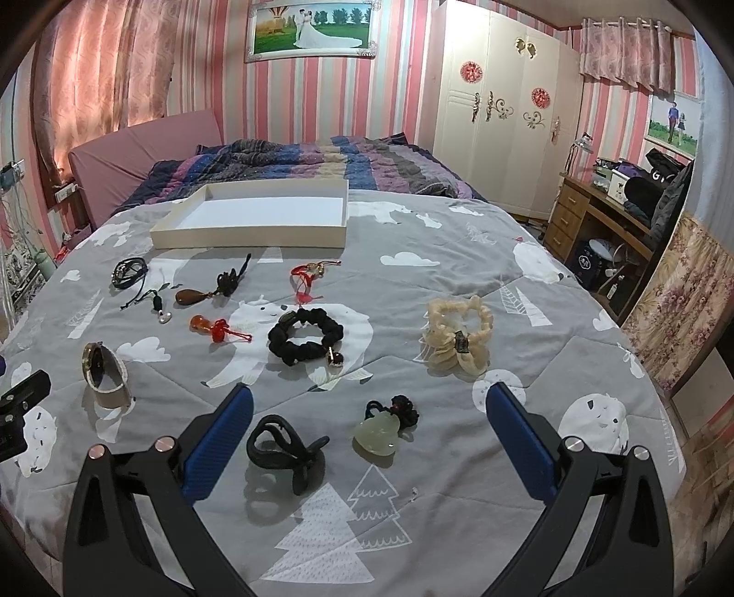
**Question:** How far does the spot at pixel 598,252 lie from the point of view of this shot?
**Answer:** 1586 mm

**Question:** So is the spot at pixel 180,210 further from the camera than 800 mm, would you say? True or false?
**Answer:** False

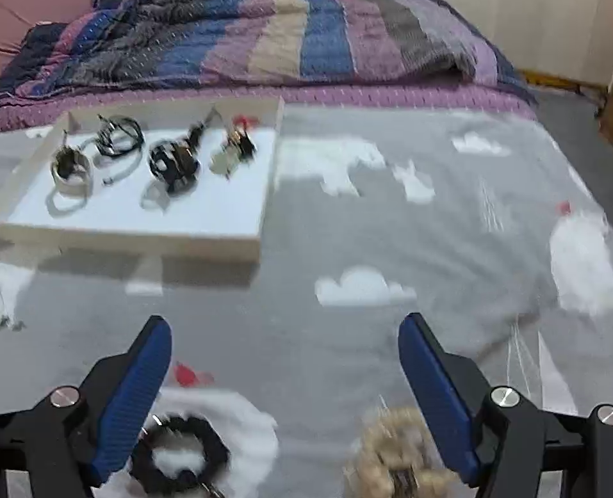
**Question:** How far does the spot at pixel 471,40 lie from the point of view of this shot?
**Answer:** 1197 mm

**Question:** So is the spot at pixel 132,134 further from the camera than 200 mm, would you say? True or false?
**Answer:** True

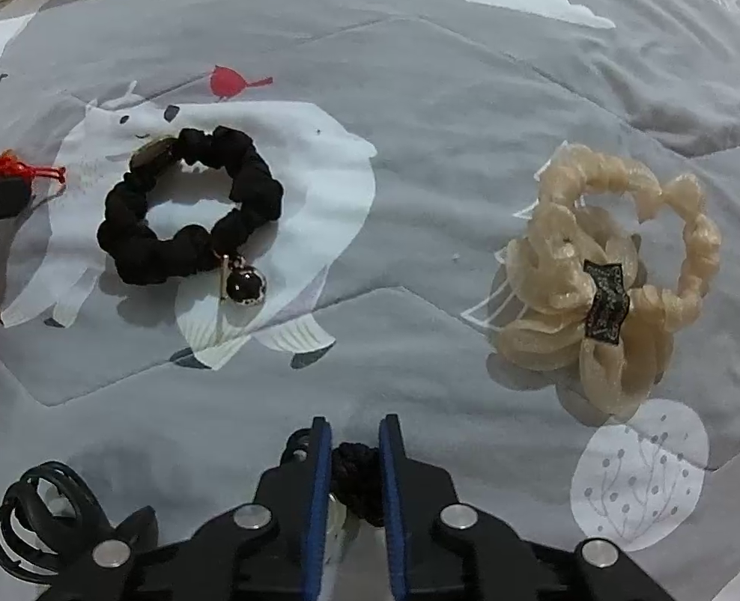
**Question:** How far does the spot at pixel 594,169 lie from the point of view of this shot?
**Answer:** 134 mm

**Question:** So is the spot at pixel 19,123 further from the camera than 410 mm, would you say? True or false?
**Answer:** False

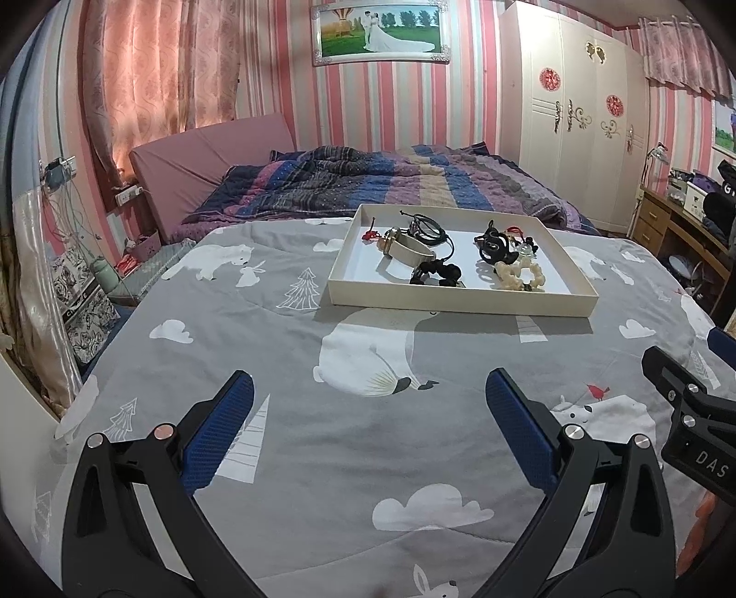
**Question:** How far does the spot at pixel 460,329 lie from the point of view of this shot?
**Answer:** 283 mm

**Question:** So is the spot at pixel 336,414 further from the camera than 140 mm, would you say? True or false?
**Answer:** True

